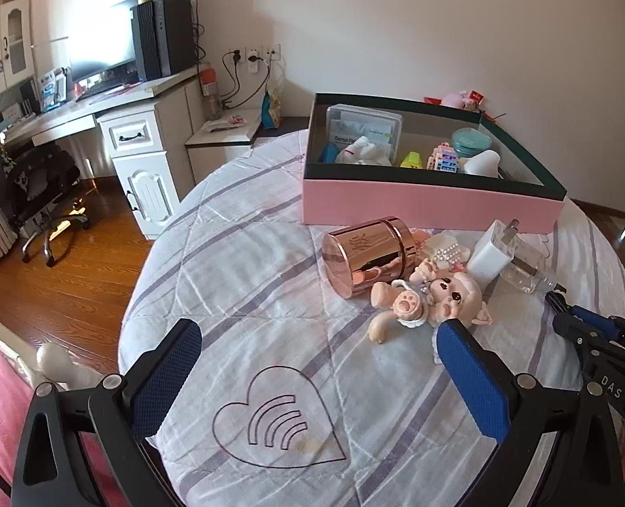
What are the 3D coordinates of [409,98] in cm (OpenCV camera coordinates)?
(49.0, -78.0, 122.2)

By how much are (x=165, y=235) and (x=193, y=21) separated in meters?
1.37

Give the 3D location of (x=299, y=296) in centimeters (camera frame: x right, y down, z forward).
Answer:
(-0.9, 2.9, 19.1)

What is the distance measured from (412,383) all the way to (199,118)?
1.35 metres

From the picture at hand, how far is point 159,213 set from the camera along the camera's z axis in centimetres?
113.5

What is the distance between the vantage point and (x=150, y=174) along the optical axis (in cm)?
98.9

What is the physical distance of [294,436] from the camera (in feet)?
0.41

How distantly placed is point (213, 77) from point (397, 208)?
1.29 metres

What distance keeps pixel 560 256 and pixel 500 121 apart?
1.51 meters

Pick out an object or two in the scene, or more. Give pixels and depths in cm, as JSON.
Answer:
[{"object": "doll", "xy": [425, 305], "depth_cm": 15.0}, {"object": "charger", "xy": [492, 254], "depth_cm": 16.7}, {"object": "box", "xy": [434, 208], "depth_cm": 23.1}]

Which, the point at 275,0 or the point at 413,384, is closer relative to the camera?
the point at 413,384

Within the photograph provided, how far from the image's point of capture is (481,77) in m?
1.08

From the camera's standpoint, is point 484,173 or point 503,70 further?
point 503,70

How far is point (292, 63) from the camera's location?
113.0 cm

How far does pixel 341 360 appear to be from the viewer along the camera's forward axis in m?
0.16

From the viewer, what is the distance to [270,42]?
105.2 centimetres

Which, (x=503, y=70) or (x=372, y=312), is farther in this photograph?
(x=503, y=70)

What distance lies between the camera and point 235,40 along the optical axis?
1038mm
